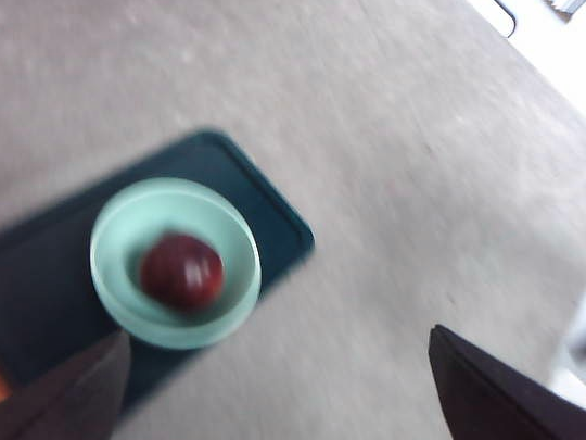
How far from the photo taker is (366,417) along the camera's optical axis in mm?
415

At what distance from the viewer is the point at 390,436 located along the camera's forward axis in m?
0.42

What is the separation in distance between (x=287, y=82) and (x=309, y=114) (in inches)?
1.95

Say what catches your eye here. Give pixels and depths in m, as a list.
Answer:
- bowl [119,264]: 0.373 m

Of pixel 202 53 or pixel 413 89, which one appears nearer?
pixel 202 53

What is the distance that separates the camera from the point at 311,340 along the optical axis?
0.43m

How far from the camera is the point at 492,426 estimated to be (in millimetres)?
93

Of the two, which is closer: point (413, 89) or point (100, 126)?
point (100, 126)

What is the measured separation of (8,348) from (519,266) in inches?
20.65

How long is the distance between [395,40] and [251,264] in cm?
47.4

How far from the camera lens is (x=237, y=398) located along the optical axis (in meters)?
0.38

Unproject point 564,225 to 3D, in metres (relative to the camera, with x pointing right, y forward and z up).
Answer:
(0.358, 0.661, -0.007)

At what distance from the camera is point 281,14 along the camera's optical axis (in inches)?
25.09

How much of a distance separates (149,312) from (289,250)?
0.15m

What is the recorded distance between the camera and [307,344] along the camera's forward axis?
427 mm

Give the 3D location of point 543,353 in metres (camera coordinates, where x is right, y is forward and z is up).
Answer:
(0.266, 0.533, -0.142)

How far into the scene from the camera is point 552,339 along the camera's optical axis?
1.802ft

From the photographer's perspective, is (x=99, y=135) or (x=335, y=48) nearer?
(x=99, y=135)
